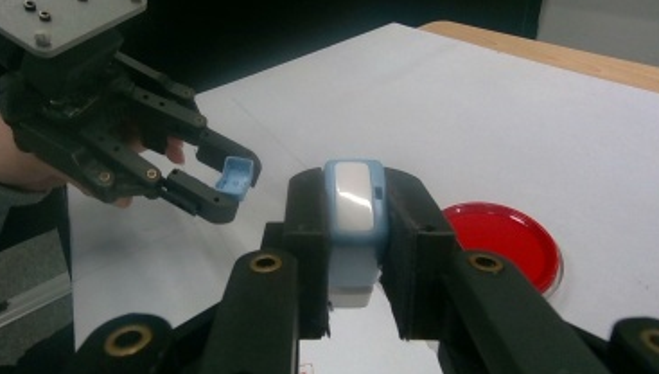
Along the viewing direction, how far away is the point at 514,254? It's about 0.229 m away.
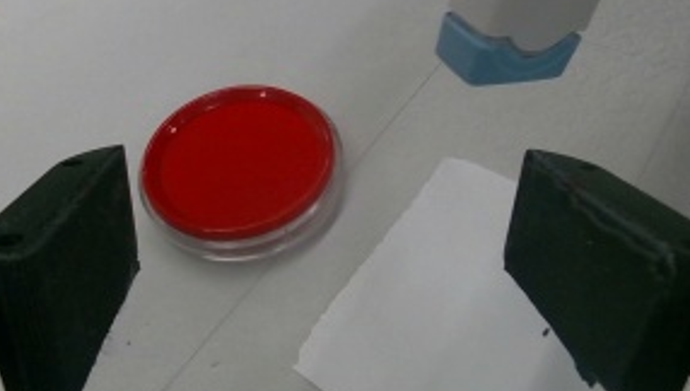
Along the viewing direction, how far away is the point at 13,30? It's about 0.286 m away.
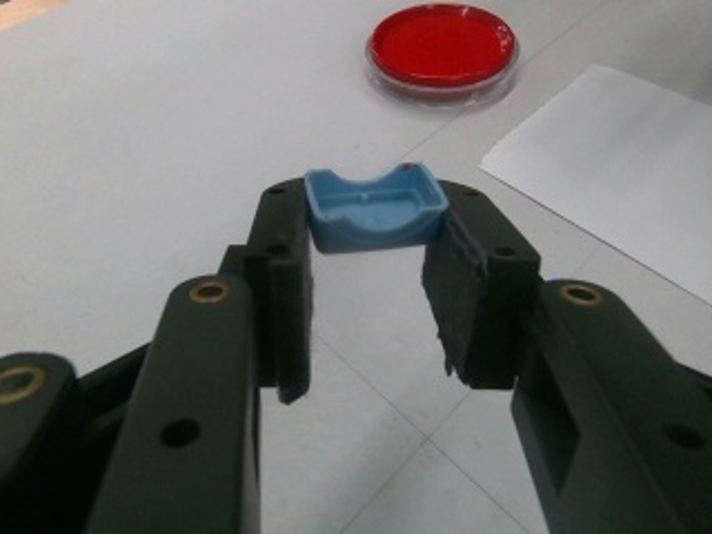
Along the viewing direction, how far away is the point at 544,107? It's about 0.243 m away.
